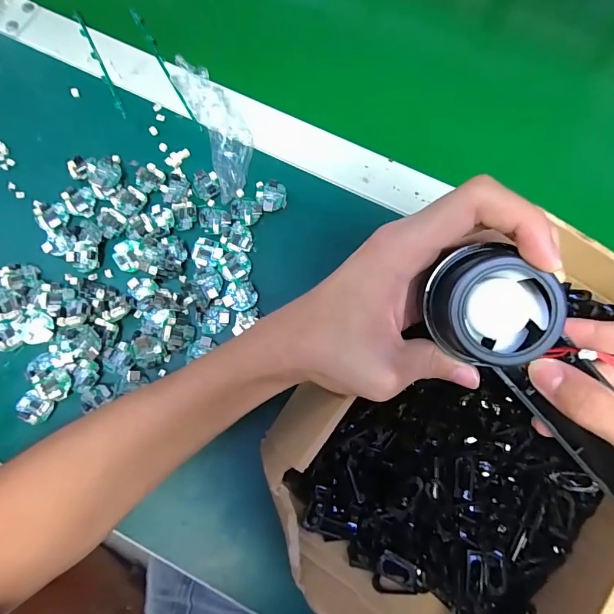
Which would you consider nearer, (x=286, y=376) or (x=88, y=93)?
(x=286, y=376)

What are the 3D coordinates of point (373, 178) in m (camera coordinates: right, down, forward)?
(0.055, -0.106, 0.333)

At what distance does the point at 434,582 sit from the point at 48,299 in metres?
0.316

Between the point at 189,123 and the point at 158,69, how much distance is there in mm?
61

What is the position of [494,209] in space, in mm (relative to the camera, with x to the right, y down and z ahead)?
(73, -38, 159)

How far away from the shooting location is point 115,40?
364 millimetres

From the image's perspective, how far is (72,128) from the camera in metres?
0.351

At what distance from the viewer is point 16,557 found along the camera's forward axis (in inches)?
8.46

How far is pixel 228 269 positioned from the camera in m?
0.307

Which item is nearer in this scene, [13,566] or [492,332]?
[492,332]

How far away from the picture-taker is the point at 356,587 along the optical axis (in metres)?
0.244

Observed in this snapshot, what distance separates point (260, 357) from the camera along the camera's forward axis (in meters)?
0.206

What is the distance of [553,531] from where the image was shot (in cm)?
24.7

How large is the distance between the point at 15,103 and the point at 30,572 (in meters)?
0.366

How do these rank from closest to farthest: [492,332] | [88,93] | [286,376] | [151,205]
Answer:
1. [492,332]
2. [286,376]
3. [151,205]
4. [88,93]

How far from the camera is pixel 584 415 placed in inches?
7.17

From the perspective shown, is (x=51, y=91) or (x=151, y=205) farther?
(x=51, y=91)

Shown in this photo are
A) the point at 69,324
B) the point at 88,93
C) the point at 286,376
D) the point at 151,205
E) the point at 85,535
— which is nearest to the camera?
the point at 286,376

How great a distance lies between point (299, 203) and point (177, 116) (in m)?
0.132

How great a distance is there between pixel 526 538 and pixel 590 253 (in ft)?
0.605

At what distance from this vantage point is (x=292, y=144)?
1.137 feet

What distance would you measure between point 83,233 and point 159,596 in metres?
0.371

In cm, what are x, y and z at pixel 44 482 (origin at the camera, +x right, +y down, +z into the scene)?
(-13.9, 9.3, 21.6)
